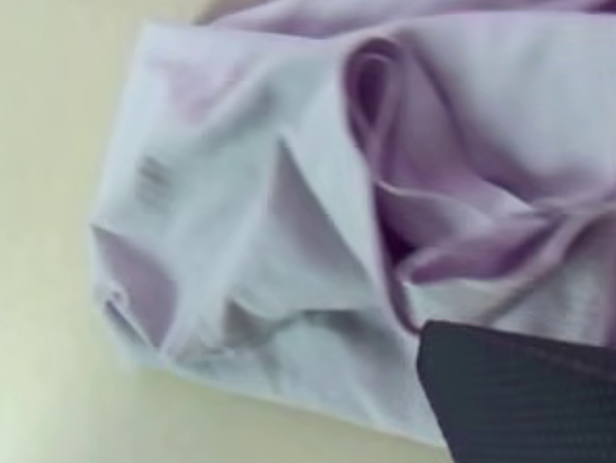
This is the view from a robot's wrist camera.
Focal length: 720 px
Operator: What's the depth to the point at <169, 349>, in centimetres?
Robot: 34.3 cm
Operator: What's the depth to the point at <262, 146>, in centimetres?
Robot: 28.8 cm
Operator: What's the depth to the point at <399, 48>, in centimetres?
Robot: 22.5 cm
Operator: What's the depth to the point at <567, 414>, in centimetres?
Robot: 7.4 cm
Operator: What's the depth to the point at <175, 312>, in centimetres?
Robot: 34.8 cm
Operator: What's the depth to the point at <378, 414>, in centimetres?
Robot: 29.5 cm
